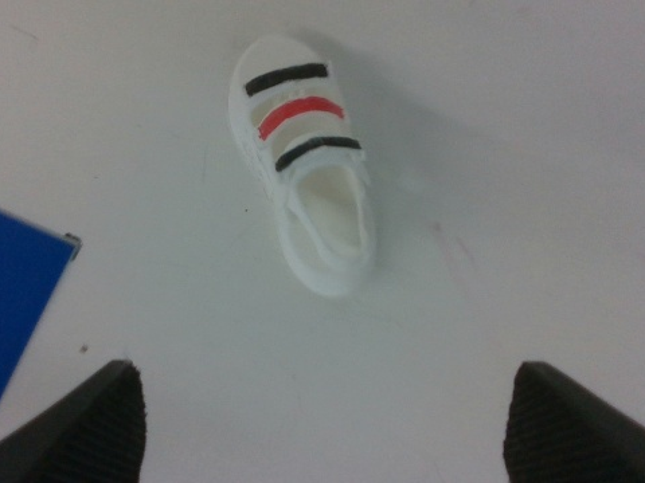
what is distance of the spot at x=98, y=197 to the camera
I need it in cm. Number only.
30.4
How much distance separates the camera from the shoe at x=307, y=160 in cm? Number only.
28.1
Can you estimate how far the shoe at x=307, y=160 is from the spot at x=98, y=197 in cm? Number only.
11.1
